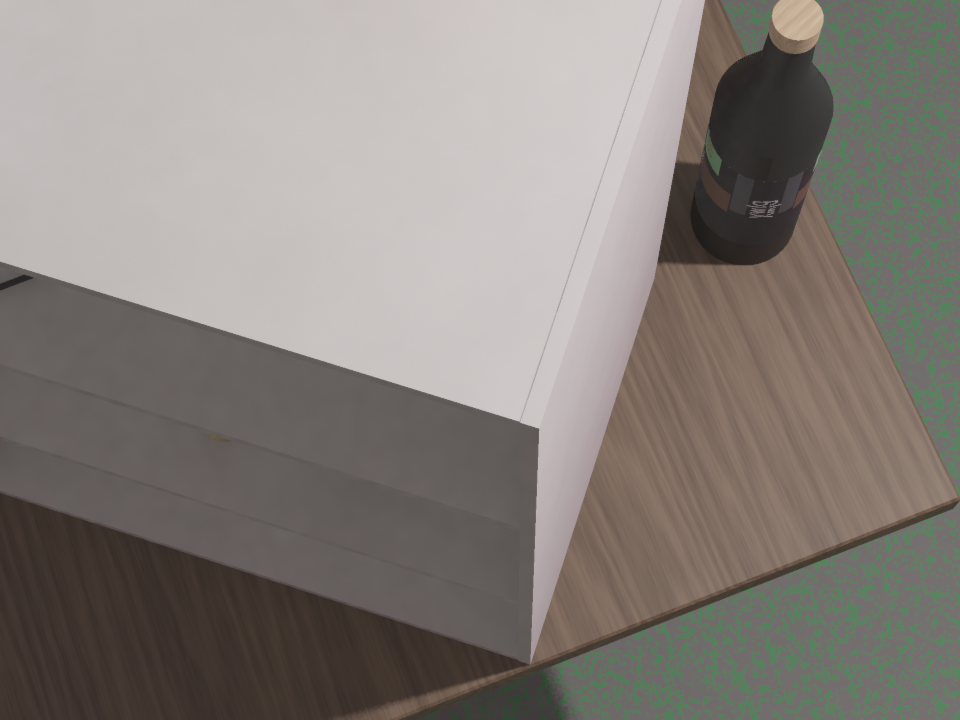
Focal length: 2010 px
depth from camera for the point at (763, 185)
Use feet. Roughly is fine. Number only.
4
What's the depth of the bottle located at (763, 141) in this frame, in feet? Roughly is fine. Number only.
4
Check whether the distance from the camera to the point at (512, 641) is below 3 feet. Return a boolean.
False
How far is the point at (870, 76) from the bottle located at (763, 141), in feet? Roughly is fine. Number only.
3
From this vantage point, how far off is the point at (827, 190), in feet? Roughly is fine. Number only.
7
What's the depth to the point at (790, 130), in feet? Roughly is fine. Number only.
4
